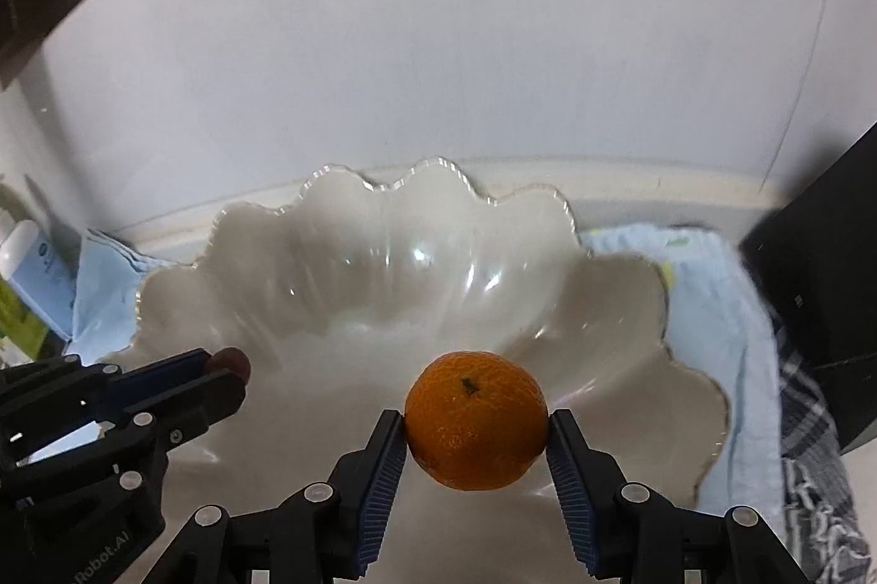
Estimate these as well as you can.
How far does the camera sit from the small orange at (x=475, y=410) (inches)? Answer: 4.2 in from the camera.
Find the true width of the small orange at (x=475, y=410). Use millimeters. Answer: Maybe 43 mm.
